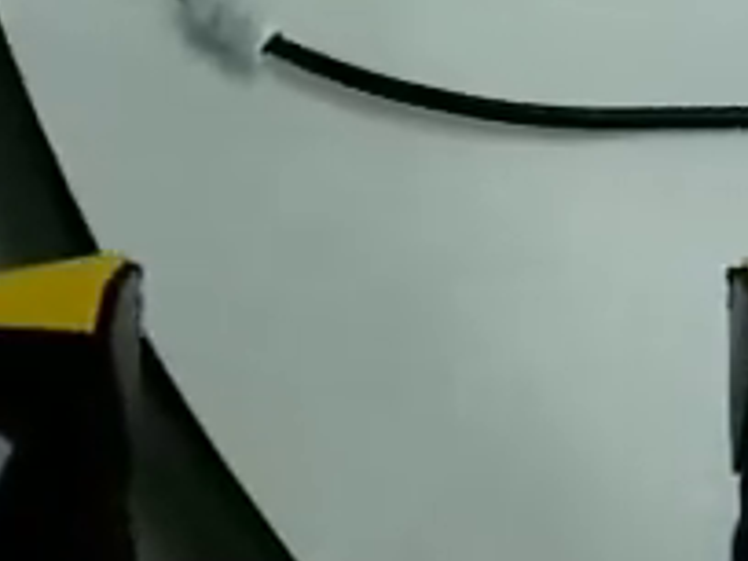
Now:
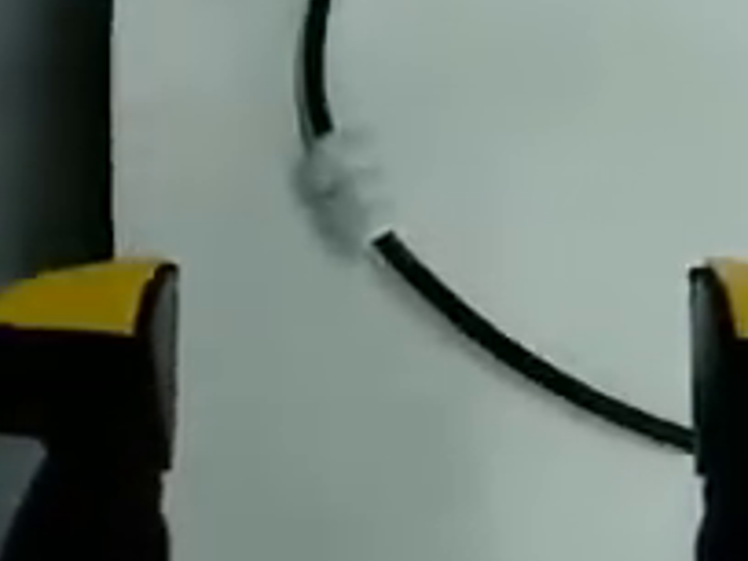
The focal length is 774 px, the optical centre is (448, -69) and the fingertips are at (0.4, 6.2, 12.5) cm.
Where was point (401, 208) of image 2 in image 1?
[279, 9]
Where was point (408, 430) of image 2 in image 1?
[355, 193]
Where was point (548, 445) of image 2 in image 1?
[501, 168]
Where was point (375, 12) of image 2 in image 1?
out of view
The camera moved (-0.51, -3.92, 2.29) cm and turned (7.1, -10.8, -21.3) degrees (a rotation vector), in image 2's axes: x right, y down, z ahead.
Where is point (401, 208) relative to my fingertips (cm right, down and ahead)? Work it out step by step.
In image 1: (279, 9)
Lens distortion: too large to triangulate
Depth ~ 21.4 cm
Right of the camera ~ -1.3 cm
Down from the camera ~ 8.1 cm
Offset = (right, down, depth) - fingertips = (-1.3, 8.1, 21.4) - (0.4, 6.2, 12.5) = (-1.7, 1.9, 8.9) cm
Between the fingers? no
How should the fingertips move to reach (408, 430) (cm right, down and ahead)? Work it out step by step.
In image 1: (355, 193)
Lens distortion: too large to triangulate
Depth ~ 16.9 cm
Right of the camera ~ -1.0 cm
Down from the camera ~ 12.9 cm
Offset = (right, down, depth) - fingertips = (-1.0, 12.9, 16.9) - (0.4, 6.2, 12.5) = (-1.4, 6.7, 4.4) cm
Between the fingers? no
